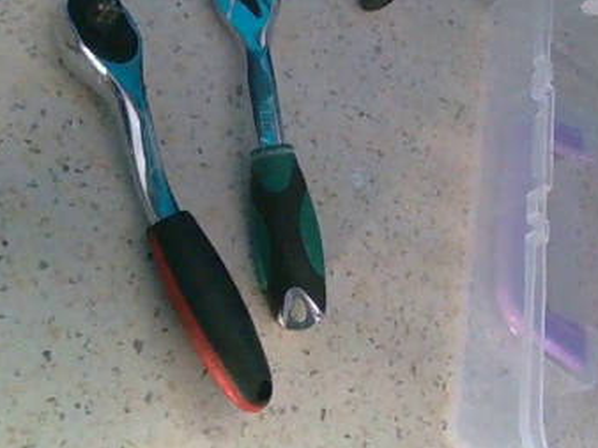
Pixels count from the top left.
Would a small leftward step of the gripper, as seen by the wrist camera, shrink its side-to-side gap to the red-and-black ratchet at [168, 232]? yes
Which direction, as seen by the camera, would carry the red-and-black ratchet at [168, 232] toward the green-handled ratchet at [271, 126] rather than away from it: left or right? right
